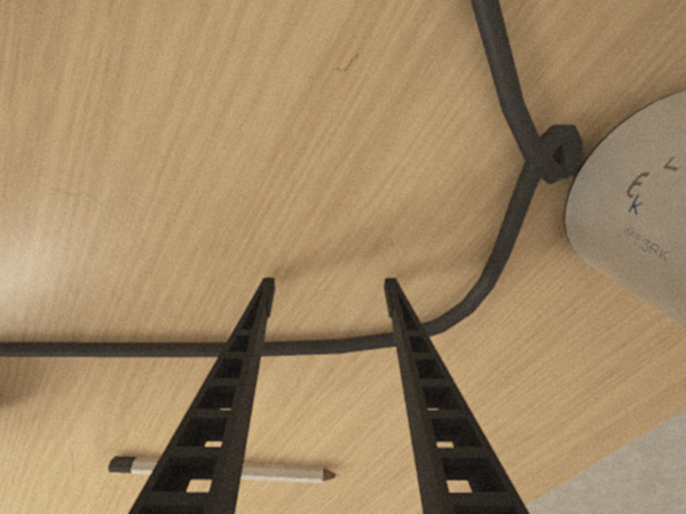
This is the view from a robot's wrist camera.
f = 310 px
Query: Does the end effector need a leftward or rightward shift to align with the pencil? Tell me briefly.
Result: Confirmed: left.
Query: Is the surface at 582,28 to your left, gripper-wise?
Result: no
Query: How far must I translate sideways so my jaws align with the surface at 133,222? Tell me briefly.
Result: Something like 0.074 m left.
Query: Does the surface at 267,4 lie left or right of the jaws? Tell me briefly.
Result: It's left for the surface at 267,4.
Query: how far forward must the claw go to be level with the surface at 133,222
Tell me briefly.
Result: About 0.007 m, forward only.
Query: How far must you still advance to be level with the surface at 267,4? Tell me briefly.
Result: 0.022 m or so.
